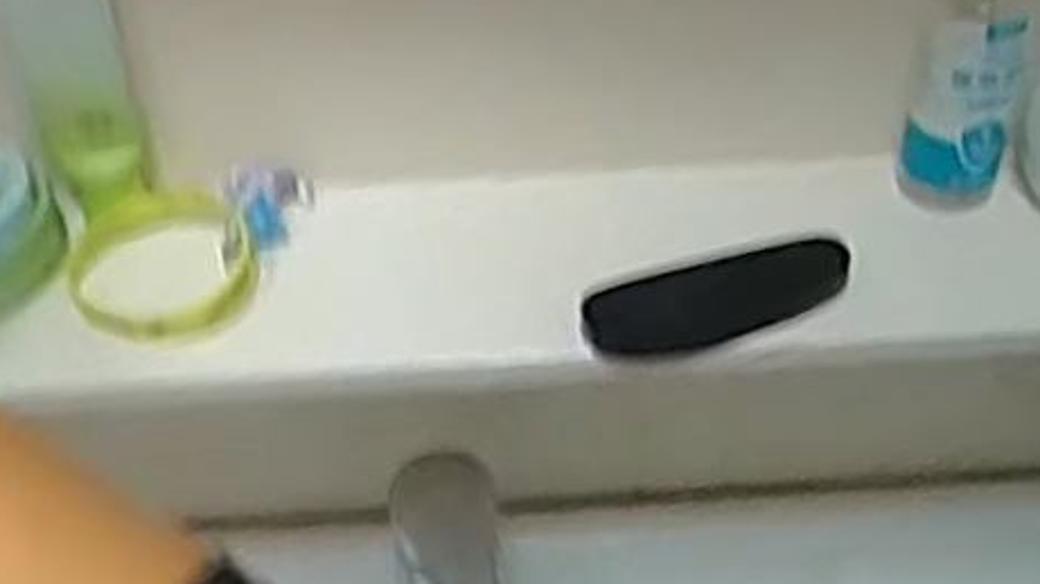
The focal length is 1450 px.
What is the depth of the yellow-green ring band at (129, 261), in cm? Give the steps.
Edge pixels: (67, 264), (261, 264)
Physical span ≈ 7.1 cm
Apparent span = 261 - 67 = 194 px
Depth = focal length · physical span / apparent span = 1450 · 7.1 / 194 = 53.1 cm
